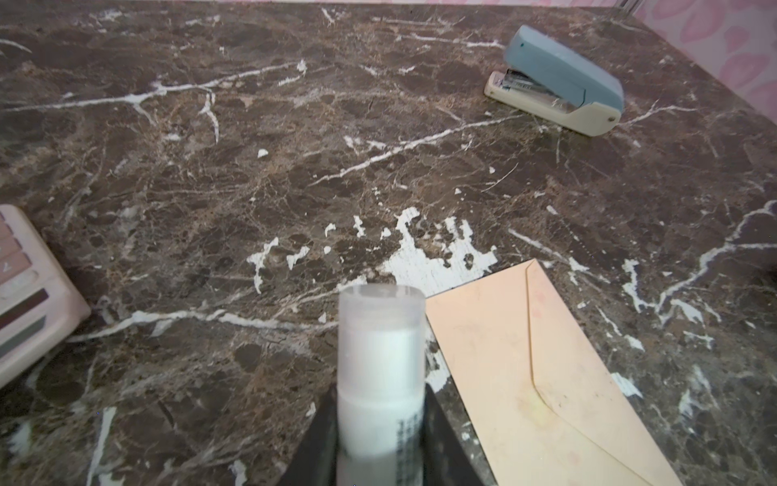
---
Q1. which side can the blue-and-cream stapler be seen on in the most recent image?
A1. right

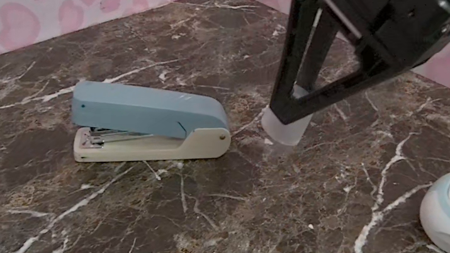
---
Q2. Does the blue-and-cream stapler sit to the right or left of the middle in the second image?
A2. left

